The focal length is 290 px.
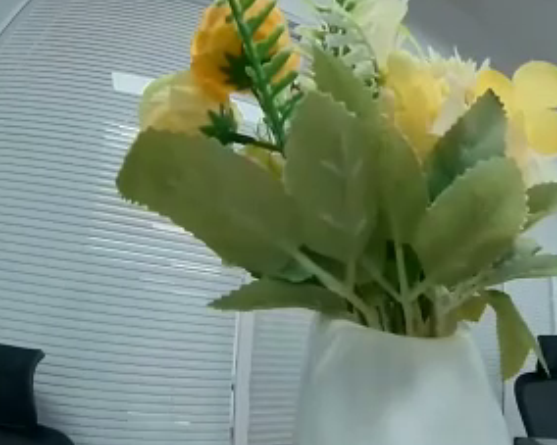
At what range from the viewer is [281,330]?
780mm

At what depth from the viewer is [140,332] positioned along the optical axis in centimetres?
70.5

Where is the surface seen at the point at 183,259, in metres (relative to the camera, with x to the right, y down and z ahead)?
(-0.241, 0.087, 0.787)

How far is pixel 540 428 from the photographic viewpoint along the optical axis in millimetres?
537

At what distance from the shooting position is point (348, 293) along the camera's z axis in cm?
8.8

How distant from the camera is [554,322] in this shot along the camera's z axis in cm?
104.7

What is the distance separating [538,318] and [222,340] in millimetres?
1454

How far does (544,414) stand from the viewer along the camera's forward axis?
1.826 ft

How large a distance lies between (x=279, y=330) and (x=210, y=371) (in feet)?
0.669

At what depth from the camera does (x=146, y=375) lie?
67.1 centimetres

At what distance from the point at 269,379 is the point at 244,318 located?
17.2cm

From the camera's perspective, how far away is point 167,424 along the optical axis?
63.8cm

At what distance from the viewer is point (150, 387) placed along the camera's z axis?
663 mm

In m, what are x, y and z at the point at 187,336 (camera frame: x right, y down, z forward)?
(-0.235, 0.265, 0.726)

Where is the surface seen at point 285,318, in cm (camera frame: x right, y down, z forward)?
(1.0, 25.6, 79.2)

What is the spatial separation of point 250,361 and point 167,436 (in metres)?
0.274
